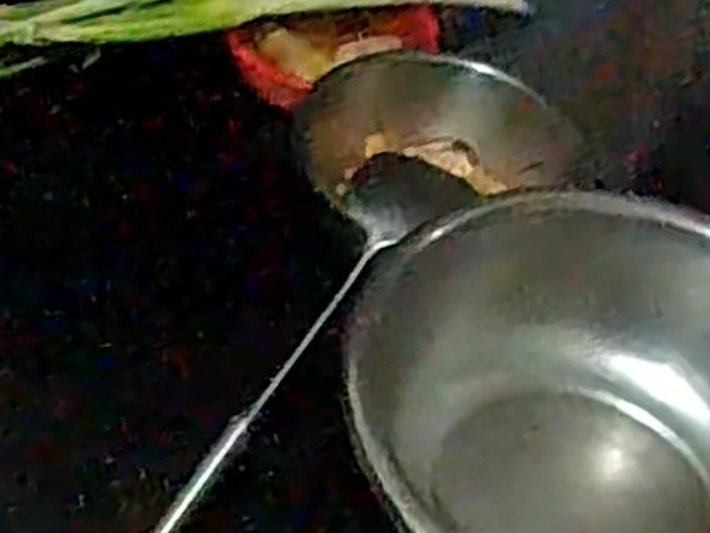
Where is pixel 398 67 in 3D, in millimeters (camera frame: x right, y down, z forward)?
(32, -152, 886)

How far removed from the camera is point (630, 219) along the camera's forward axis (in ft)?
2.47

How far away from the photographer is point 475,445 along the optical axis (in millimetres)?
750

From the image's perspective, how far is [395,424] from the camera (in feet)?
2.35

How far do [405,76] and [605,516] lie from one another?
1.161 ft

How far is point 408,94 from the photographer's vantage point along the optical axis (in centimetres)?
89.1

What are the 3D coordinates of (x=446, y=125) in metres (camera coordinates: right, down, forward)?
(0.070, -0.109, 0.899)

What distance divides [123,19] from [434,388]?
375mm

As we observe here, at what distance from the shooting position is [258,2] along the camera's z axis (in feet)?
3.02

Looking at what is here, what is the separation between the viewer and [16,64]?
0.87 m

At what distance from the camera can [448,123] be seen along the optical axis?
89.9cm

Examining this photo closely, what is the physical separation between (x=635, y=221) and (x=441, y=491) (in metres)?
0.21

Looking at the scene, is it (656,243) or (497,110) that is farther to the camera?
(497,110)

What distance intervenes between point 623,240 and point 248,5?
35.6 cm

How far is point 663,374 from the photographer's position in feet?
2.52

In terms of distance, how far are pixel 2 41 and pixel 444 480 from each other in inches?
18.13

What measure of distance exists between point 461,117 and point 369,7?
5.45 inches

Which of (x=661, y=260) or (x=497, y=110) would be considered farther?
(x=497, y=110)

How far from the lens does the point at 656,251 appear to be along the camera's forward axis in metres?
0.76

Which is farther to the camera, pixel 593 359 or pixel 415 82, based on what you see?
pixel 415 82

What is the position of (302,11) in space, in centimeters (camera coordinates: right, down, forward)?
(-4.3, -21.0, 94.6)
